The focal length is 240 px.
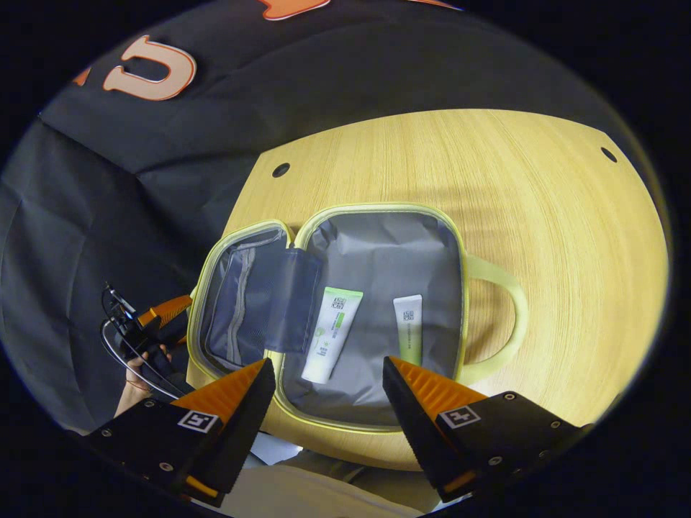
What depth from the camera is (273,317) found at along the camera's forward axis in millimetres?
279

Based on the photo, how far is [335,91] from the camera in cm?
37.8

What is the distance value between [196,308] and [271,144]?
0.536 metres

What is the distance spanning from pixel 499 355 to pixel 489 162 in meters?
0.349

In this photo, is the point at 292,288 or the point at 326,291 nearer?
the point at 292,288

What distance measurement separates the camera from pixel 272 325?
0.273 metres

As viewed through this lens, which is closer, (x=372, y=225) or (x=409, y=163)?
(x=372, y=225)

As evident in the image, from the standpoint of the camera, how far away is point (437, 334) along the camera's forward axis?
0.775ft

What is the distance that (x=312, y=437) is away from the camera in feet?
0.837

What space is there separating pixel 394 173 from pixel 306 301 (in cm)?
29.9

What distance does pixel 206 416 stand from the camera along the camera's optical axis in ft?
0.199

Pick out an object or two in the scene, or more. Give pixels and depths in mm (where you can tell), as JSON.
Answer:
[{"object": "smaller tube", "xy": [409, 328], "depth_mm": 261}, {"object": "suitcase", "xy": [385, 248], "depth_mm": 334}, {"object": "wooden counter", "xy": [565, 237]}, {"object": "handle", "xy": [519, 316]}]

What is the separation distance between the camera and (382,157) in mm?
431

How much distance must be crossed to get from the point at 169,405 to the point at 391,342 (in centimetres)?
25.5

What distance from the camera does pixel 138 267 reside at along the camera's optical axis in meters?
0.600

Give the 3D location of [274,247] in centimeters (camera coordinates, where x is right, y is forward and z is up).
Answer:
(-11.9, 38.0, 2.2)

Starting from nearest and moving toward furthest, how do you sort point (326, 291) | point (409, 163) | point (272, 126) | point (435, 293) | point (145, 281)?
point (435, 293) < point (326, 291) < point (409, 163) < point (272, 126) < point (145, 281)

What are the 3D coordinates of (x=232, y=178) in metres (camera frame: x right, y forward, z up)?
(-0.373, 0.673, 0.314)
